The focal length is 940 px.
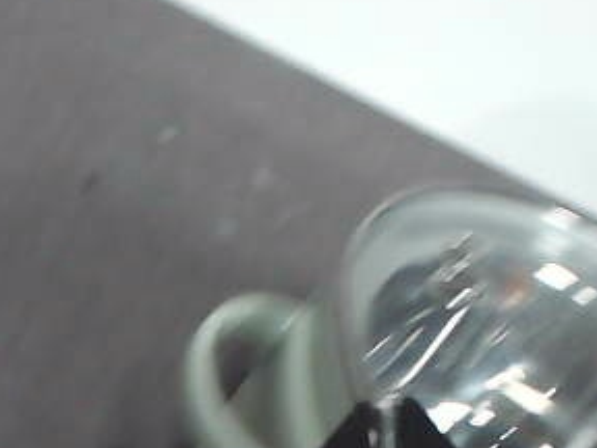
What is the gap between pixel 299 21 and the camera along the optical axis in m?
0.766

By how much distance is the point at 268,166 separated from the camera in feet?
2.062

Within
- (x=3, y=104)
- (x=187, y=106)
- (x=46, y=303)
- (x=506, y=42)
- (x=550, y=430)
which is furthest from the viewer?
(x=506, y=42)

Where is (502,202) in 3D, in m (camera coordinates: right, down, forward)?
(0.082, -0.009, 0.371)

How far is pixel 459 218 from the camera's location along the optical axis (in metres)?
0.357

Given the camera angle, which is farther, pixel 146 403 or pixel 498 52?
pixel 498 52

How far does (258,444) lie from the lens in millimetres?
269

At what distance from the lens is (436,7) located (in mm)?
755

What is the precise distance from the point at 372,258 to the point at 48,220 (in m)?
0.225

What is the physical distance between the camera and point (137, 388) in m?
0.415

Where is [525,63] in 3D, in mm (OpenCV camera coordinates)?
(192, -136, 780)

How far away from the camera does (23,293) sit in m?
0.428

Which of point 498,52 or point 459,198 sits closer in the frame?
point 459,198

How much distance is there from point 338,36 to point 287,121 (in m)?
0.117

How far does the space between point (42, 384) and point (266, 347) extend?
0.451 feet

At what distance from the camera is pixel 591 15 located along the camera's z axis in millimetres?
754

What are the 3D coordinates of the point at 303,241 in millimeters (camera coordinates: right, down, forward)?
(3, 11, 574)

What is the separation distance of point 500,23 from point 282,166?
250mm

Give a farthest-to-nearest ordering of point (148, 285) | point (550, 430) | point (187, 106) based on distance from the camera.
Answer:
point (187, 106) → point (148, 285) → point (550, 430)

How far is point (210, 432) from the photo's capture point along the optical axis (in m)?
0.239

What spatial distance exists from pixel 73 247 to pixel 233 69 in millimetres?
290

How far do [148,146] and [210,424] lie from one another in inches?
14.00
